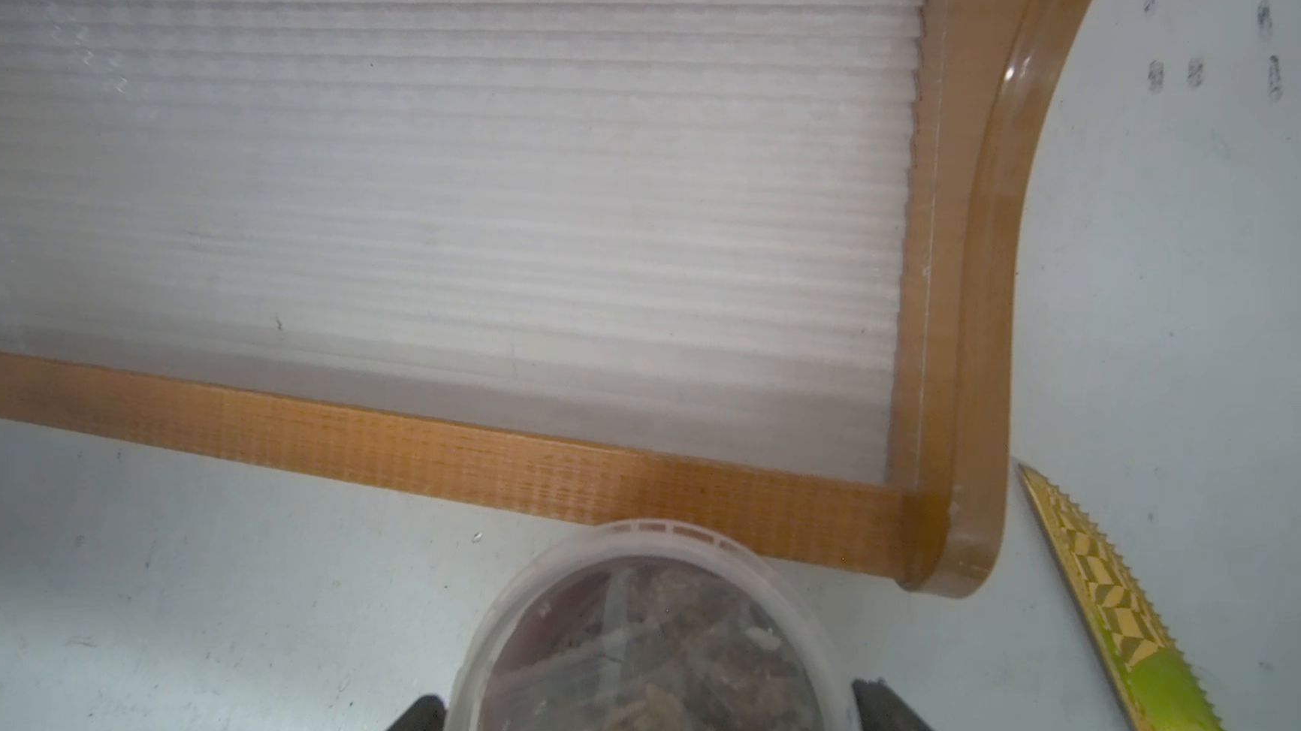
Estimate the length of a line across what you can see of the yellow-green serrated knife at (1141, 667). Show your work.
Physical size ≈ 1.9 cm
Opposite edges: (1112, 683), (1177, 648)
Size in the image = √((1177 − 1112)² + (683 − 648)²) = 74 px
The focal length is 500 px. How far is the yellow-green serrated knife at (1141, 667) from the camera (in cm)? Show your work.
Depth = focal length × physical size ÷ size in the image = 500 × 1.9 ÷ 74 = 12.8 cm
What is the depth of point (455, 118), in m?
0.185
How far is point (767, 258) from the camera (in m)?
0.163
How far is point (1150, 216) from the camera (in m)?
0.156
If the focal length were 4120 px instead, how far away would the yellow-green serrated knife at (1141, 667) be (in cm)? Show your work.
Depth = focal length × physical size ÷ size in the image = 4120 × 1.9 ÷ 74 = 105.8 cm
